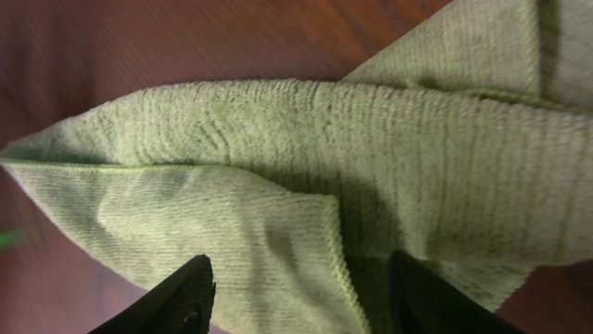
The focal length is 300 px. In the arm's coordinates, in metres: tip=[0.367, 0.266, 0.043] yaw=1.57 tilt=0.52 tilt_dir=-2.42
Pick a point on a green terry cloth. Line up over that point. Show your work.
Green terry cloth: at (289, 176)
Going straight down, the gripper lands at: (313, 255)
Offset right in the image ≈ -0.015 m
Offset up in the image ≈ 0.029 m
Image right, in the arm's axes = (cos(yaw), sin(yaw)) = (cos(1.57), sin(1.57)) = (0.001, 1.000)
Image up, in the arm's axes = (-sin(yaw), cos(yaw)) = (-1.000, 0.001)
Move = offset right × image right + offset up × image up = -0.015 × (0.001, 1.000) + 0.029 × (-1.000, 0.001) = (-0.029, -0.015) m
Target = tip + move = (0.367, 0.266) + (-0.029, -0.015) = (0.338, 0.251) m
Distance to move = √((-0.029)² + (-0.015)²) = 0.033 m
Already lined up (within 0.02 m)? 0.033 ≥ 0.02, so no
